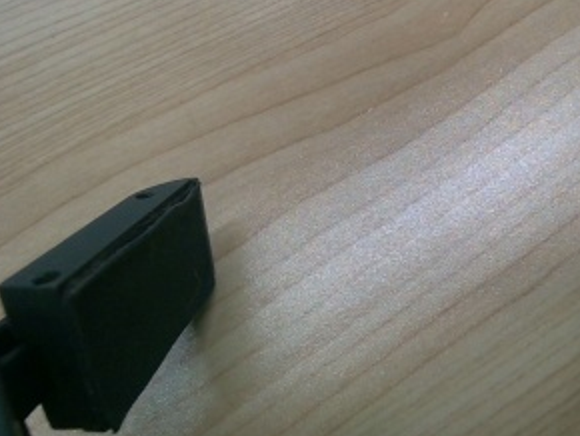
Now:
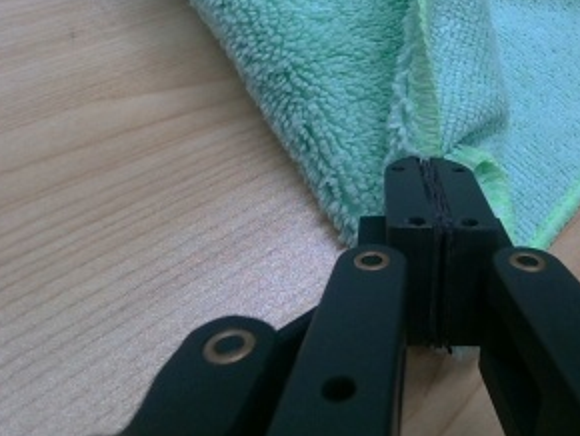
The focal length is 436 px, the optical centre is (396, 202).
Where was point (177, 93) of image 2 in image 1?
out of view
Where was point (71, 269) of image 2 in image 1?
out of view
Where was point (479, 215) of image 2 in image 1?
moved
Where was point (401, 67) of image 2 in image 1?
out of view
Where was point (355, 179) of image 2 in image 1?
out of view
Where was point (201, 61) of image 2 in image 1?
out of view
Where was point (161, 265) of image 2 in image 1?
out of view
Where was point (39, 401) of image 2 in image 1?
[189, 8]
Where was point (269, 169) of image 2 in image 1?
out of view
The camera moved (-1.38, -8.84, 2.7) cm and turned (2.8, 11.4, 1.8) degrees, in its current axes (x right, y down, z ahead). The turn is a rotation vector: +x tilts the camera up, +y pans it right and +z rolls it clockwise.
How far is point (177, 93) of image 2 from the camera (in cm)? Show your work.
In image 1: out of view, so can't triangulate
Estimated depth ≈ 12.3 cm
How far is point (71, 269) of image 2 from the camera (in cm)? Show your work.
In image 1: out of view, so can't triangulate
Estimated depth ≈ 9.8 cm
